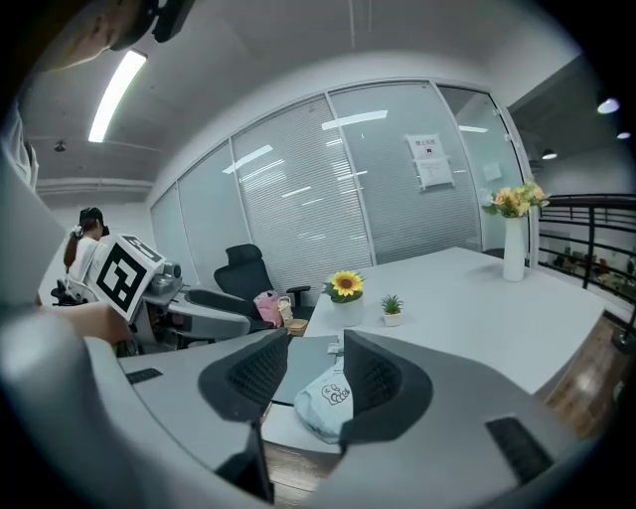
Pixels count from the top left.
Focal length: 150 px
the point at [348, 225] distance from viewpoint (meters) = 1.21
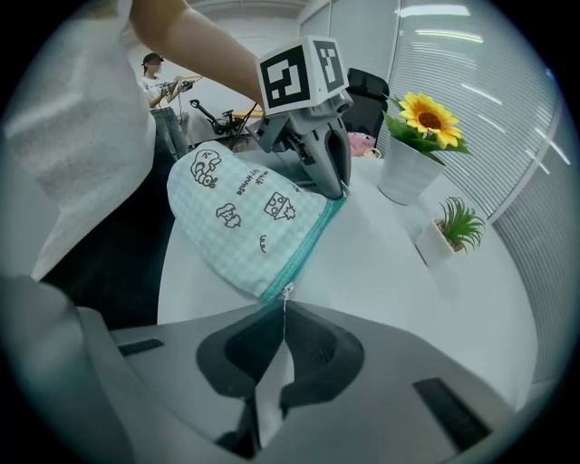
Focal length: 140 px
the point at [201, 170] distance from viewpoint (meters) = 0.12
